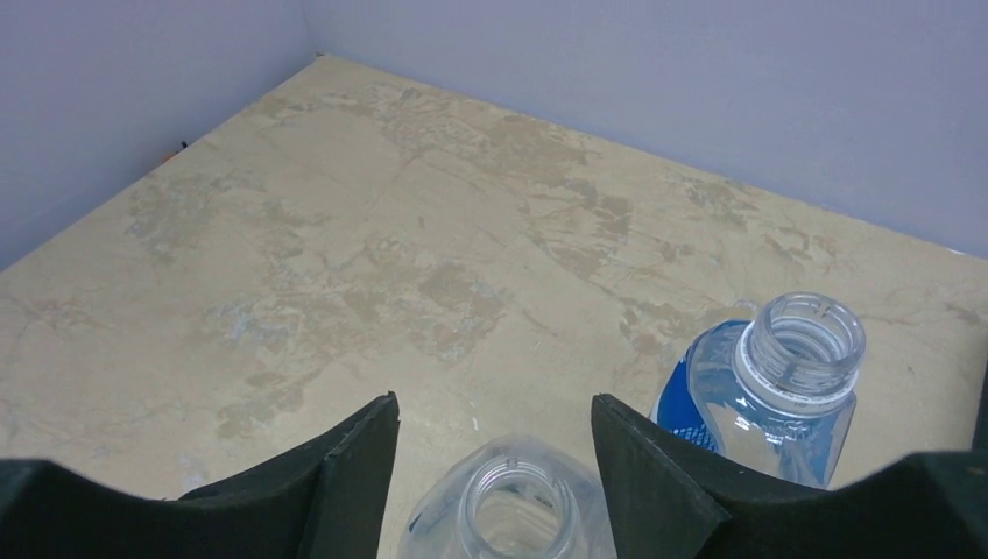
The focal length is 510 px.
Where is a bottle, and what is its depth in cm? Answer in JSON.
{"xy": [756, 401], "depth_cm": 14.8}
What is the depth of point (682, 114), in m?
0.463
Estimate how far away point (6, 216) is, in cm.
43.7
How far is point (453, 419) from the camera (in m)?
0.337
